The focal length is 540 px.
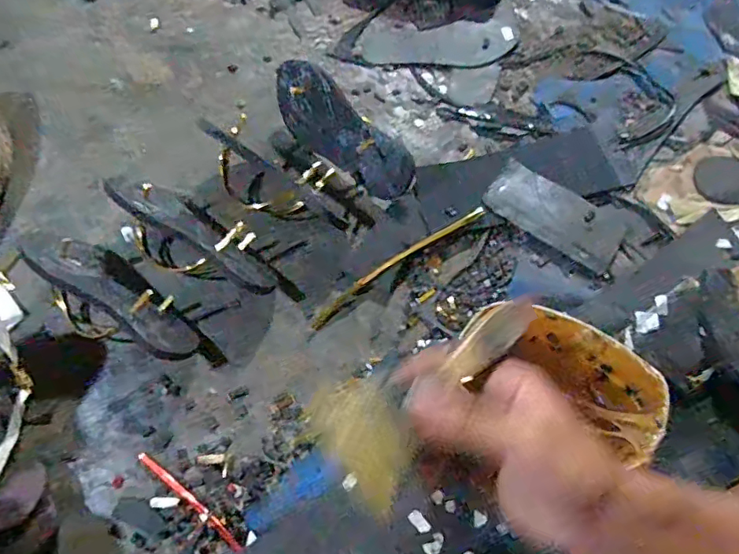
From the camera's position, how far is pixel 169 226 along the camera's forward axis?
66.5cm

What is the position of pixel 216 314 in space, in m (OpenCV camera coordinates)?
(-0.185, 0.046, 0.656)

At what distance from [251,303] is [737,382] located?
54.0 centimetres

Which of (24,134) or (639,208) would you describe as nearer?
(639,208)

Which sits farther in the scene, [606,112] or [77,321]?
[606,112]

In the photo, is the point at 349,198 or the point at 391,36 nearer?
the point at 349,198

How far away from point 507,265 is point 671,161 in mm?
260

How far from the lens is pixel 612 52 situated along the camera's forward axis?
0.786m

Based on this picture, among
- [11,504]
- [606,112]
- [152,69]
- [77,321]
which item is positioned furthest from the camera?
[152,69]

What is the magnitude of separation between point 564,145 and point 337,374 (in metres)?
0.421

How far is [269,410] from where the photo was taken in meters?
0.611

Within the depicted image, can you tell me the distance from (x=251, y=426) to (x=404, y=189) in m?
0.352

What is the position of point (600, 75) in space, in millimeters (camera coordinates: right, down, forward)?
(331, -288, 772)

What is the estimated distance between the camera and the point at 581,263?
2.115 feet

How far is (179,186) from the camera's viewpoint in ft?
2.346

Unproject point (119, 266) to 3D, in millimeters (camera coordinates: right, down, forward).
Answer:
(-311, -12, 677)

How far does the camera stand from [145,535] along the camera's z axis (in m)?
0.564

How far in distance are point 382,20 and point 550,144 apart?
1.111 ft

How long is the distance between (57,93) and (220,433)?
54.8 cm

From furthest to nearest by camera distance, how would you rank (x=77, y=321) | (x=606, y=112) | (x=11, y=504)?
(x=606, y=112)
(x=77, y=321)
(x=11, y=504)

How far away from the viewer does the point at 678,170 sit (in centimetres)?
68.6

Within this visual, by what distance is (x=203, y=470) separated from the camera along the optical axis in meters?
0.591

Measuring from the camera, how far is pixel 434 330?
63.6cm
